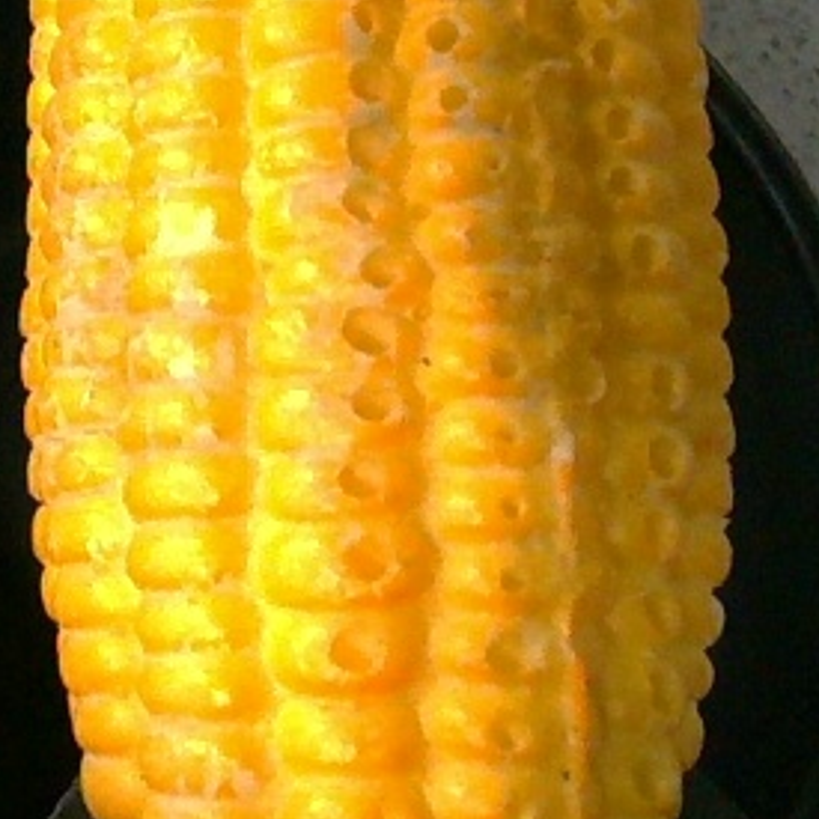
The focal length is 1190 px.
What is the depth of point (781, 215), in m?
0.15
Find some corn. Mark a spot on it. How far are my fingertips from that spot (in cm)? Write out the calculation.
Where the fingertips would meet: at (359, 658), depth ~ 10.0 cm
Corn: at (373, 317), depth ~ 6.7 cm
Ahead = object depth - fingertip depth = 6.7 - 10.0 = -3.3 cm
Right of the fingertips ~ -0.2 cm
Down from the fingertips ~ -2.7 cm
Distance = sqrt(ahead**2 + right**2 + down**2) = sqrt((-3.3)**2 + (-0.2)**2 + (-2.7)**2) = 4.3 cm
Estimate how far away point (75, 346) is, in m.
0.07
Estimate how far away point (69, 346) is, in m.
0.07
